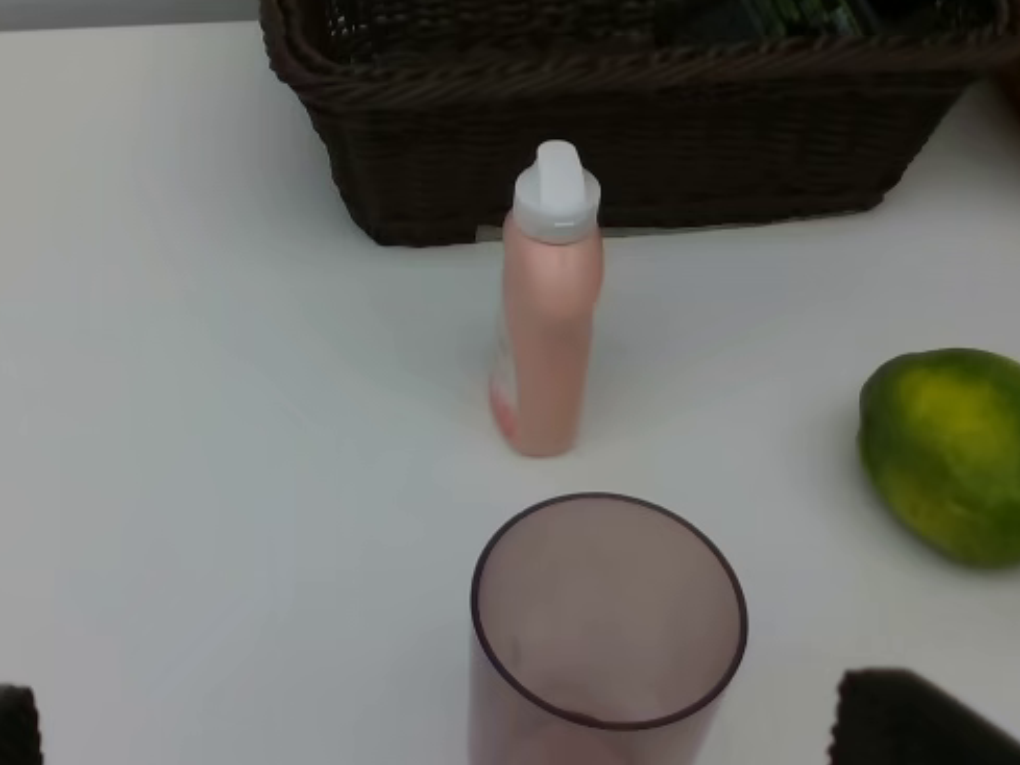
> Tell me the width of the pink bottle in the real world. In mm, please.
It's about 31 mm across.
> which one closer to camera, the pink bottle or the dark basket?
The pink bottle, I think.
